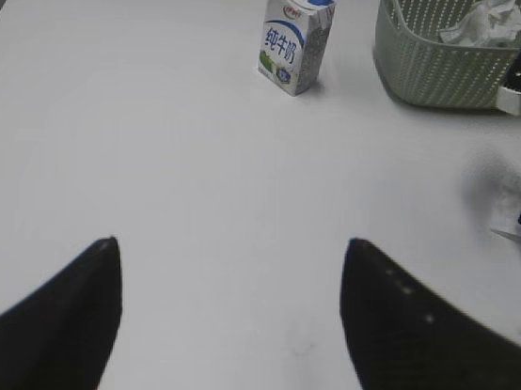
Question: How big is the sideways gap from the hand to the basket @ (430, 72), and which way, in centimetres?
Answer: Right by 20.6 cm.

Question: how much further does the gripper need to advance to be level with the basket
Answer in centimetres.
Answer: Around 37.0 cm.

